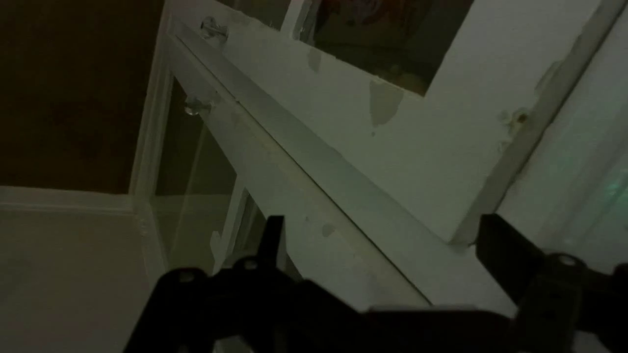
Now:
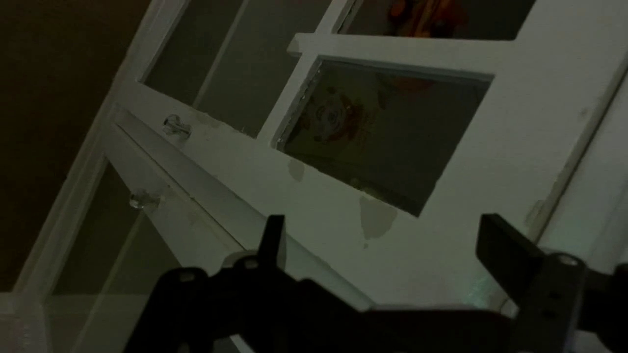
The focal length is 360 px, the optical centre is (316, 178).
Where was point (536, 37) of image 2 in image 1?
out of view
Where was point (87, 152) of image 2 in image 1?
[158, 68]
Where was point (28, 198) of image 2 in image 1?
[121, 115]
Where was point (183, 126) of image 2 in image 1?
[219, 28]
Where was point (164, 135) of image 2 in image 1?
[204, 39]
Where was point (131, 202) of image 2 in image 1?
[186, 109]
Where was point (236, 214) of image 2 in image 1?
[271, 113]
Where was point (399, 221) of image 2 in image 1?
[405, 104]
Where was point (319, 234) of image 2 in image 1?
[334, 125]
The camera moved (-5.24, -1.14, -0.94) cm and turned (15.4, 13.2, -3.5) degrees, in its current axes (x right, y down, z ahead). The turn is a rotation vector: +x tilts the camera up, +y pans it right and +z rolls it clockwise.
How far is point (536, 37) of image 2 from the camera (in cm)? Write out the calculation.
Same point in image 1: out of view, so can't triangulate
Depth ≈ 22.5 cm
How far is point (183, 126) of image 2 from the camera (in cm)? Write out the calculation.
Same point in image 1: (219, 28)
Lens distortion: small
Without the rotation = (219, 28) rotated by (-15.4, -13.2, 3.5) degrees = (141, 117)
Disparity in x = 141 - 183 = -42 px
Pixels from centre = 141 - 316 = -175 px
Depth = (focal length · move right - pixels from centre · move ahead) / disparity = (360 · (-5.24) - (-175) · (-0.94)) / (-42) = (-1886.4 - 164.5) / (-42) = -2050.9 / (-42) = 48.8 cm
